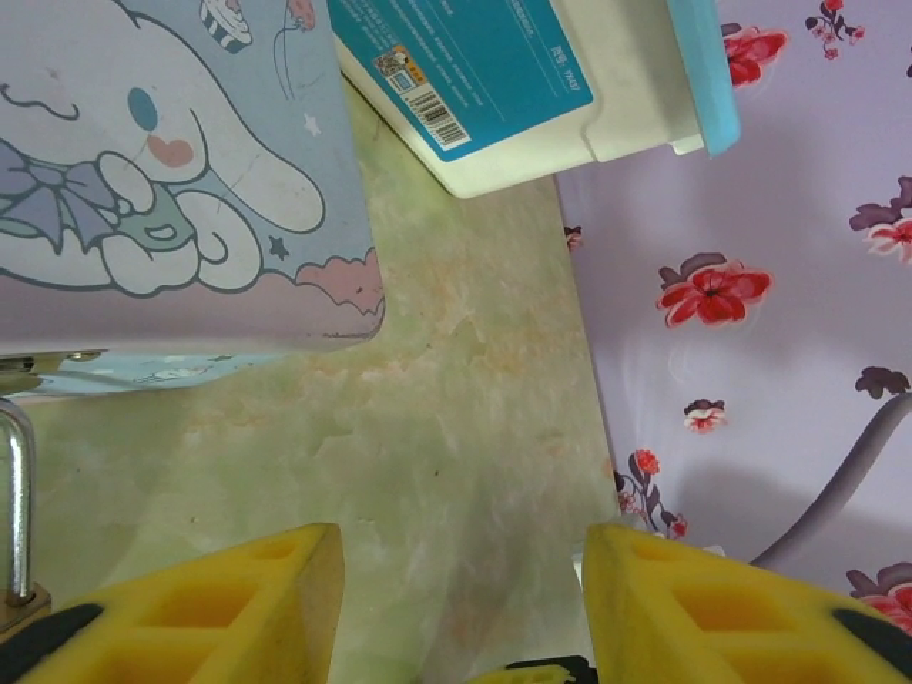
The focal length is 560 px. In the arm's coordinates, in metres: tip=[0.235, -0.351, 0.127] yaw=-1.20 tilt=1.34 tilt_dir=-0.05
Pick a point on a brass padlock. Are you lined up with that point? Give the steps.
Brass padlock: at (26, 602)
Spot straight below the gripper: (82, 571)
Offset right in the picture ≈ -0.016 m
Offset up in the picture ≈ -0.011 m
Picture right, in the arm's axes = (cos(yaw), sin(yaw)) = (cos(-1.20), sin(-1.20)) = (0.362, -0.932)
Picture up, in the arm's axes = (-sin(yaw), cos(yaw)) = (0.932, 0.362)
Move = offset right · picture right + offset up · picture up = -0.016 · (0.362, -0.932) + (-0.011) · (0.932, 0.362) = (-0.016, 0.011) m
New position = tip + move = (0.235, -0.351) + (-0.016, 0.011) = (0.219, -0.340) m
Length of the move = √((-0.016)² + 0.011²) = 0.019 m
Lined up (within 0.02 m)? 0.019 < 0.02, so yes
